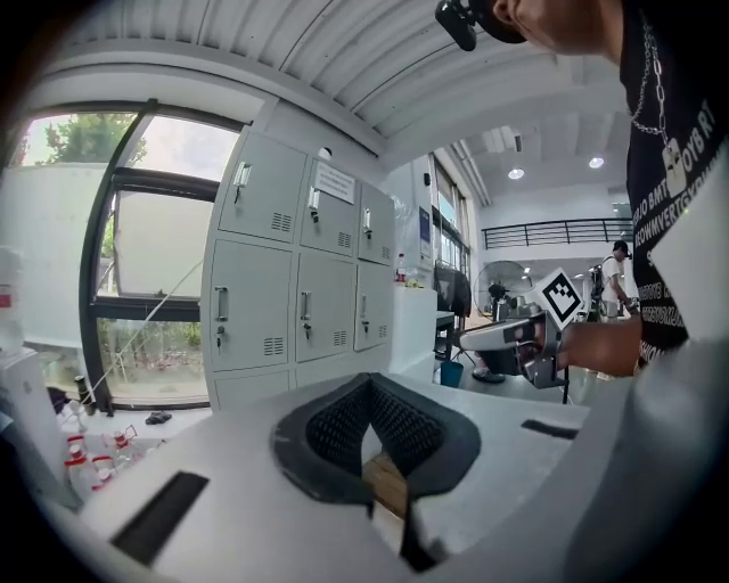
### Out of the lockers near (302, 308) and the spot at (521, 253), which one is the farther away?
the spot at (521, 253)

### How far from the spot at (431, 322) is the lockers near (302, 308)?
about 99.9 centimetres

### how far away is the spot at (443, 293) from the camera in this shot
about 234.1 centimetres

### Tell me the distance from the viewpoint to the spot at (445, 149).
about 342.7 centimetres

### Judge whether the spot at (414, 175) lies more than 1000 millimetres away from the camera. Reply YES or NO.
YES

